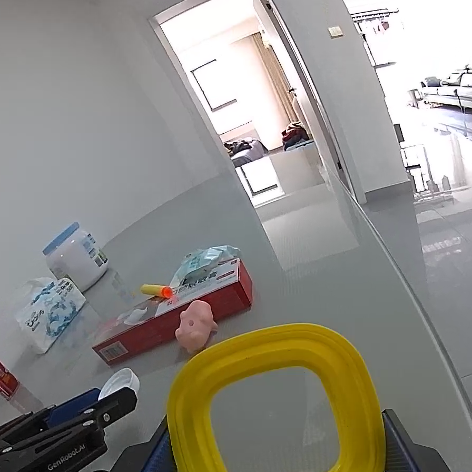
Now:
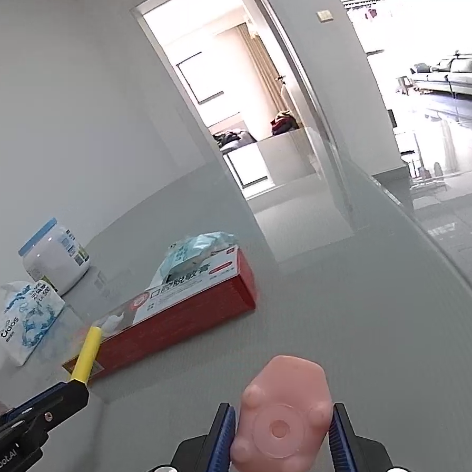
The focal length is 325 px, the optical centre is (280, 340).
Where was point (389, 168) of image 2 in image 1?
[393, 183]
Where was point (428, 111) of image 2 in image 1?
[437, 125]
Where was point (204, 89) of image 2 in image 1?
[218, 96]
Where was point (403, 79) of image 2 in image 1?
[414, 92]
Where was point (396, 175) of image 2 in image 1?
[400, 189]
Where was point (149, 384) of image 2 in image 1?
[165, 364]
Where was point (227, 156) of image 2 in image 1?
[240, 168]
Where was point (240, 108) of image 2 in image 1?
[252, 117]
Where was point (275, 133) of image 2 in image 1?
[285, 143]
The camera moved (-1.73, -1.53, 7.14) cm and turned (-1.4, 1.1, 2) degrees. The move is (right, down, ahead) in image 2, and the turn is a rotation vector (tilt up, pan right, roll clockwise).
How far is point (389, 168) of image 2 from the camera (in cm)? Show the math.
In image 1: (393, 183)
Lens distortion: too large to triangulate
Estimated depth ≈ 203.4 cm
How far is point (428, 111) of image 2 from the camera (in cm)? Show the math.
In image 1: (437, 125)
Lens distortion: too large to triangulate
Estimated depth ≈ 325.6 cm
